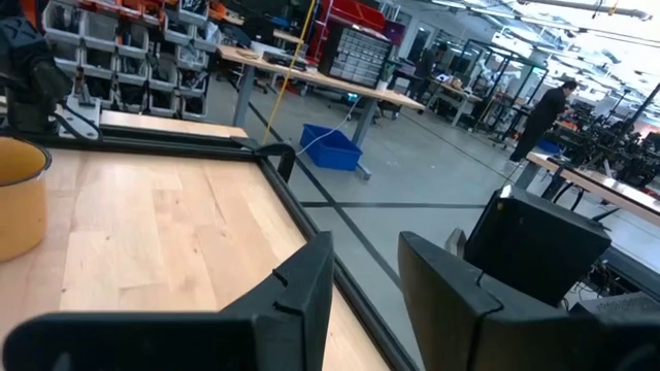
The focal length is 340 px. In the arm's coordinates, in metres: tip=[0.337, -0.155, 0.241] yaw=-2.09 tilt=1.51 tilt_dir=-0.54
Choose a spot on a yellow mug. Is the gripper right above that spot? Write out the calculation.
Yellow mug: at (26, 160)
Going straight down, the gripper lands: below the image
Error right in the image ~ -0.302 m
Error up in the image ~ 0.243 m
Image right, in the arm's axes = (cos(yaw), sin(yaw)) = (cos(-2.09), sin(-2.09)) = (-0.496, -0.868)
Image up, in the arm's axes = (-sin(yaw), cos(yaw)) = (0.868, -0.496)
Move = error right * image right + error up * image up = -0.302 * (-0.496, -0.868) + 0.243 * (0.868, -0.496) = (0.361, 0.142) m
Goal = tip + move = (0.337, -0.155) + (0.361, 0.142) = (0.698, -0.013) m
Length of the move = sqrt(0.361**2 + 0.142**2) = 0.388 m
Lined up (within 0.02 m)? 0.388 >= 0.02, so no
